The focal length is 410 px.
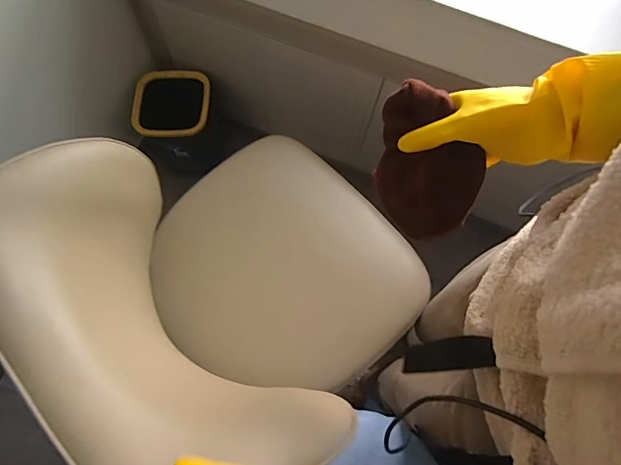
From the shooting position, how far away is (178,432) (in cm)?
40.8

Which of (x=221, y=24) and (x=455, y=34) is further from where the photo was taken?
(x=221, y=24)

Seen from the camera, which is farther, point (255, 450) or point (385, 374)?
point (385, 374)

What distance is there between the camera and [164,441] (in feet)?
1.29

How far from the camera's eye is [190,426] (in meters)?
0.42

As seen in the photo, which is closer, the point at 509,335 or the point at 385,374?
the point at 509,335

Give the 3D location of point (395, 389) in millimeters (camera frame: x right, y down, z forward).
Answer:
(147, 276, 729)

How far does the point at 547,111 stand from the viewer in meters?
0.34

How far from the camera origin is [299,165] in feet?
2.78

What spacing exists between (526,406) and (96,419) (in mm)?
378

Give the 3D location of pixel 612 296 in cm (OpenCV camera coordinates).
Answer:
(12.4, 2.7, 17.6)

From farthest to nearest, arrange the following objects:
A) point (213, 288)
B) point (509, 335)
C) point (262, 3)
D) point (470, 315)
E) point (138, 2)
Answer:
point (138, 2) > point (262, 3) > point (213, 288) > point (470, 315) > point (509, 335)

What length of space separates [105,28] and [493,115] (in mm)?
1204

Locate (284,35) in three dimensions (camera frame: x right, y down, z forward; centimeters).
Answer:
(-6.6, -47.8, 99.6)

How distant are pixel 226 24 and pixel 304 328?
2.597 feet

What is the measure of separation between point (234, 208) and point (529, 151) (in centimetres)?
44.8

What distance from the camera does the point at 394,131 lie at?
0.42m

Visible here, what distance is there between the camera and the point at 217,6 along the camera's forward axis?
994 mm

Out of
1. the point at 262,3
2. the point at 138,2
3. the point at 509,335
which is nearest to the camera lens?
the point at 509,335

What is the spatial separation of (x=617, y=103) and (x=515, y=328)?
0.612ft

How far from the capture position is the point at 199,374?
584mm

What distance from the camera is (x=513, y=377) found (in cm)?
31.4

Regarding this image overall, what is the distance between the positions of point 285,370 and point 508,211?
94.7 centimetres
